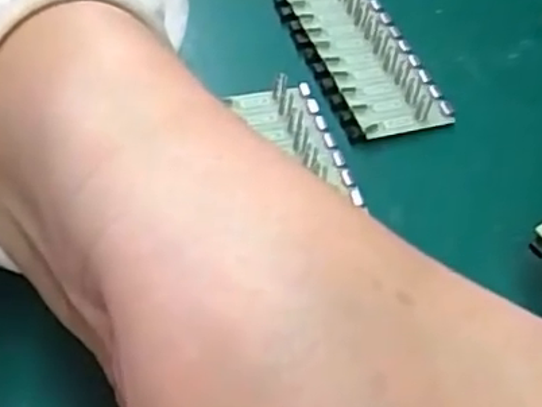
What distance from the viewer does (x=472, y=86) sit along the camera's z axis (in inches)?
10.84

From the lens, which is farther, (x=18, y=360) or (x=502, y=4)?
(x=502, y=4)

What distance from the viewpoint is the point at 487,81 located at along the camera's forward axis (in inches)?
10.89

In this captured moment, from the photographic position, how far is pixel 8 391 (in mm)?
188

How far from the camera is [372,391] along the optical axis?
0.09 m

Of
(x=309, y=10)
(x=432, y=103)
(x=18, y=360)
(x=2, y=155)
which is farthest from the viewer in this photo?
(x=309, y=10)

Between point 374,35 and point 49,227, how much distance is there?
0.580ft

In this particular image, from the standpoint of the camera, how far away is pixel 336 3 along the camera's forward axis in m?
0.29

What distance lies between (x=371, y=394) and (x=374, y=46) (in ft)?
0.66

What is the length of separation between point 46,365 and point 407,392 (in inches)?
4.91

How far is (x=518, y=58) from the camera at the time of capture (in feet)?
0.92

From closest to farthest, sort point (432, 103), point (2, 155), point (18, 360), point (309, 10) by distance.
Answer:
point (2, 155), point (18, 360), point (432, 103), point (309, 10)

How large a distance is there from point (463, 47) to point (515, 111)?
3.1 centimetres

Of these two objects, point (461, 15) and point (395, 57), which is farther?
point (461, 15)

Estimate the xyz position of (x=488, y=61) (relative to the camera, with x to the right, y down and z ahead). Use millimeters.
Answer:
(79, -52, 280)

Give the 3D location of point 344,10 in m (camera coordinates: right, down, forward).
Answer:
(0.027, -0.072, 0.285)

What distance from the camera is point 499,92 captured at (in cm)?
27.5

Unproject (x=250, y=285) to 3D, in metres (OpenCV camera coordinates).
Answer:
(-0.003, 0.011, 0.097)

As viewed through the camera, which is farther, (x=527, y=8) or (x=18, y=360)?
(x=527, y=8)

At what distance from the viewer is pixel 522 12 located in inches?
11.60

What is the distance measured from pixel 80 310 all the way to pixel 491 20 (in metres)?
0.22

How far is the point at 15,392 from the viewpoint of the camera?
0.618 feet

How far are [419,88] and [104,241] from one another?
173 mm
